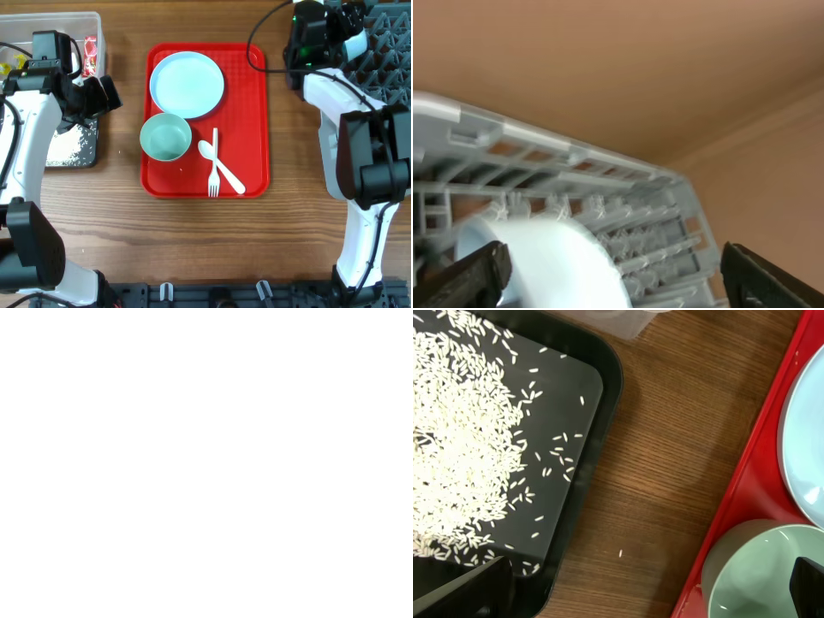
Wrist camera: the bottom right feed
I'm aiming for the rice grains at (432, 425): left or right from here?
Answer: left
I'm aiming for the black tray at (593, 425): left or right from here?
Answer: left
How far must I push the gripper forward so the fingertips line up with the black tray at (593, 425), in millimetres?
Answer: 126 mm
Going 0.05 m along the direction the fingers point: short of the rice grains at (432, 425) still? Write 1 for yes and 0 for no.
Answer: 1
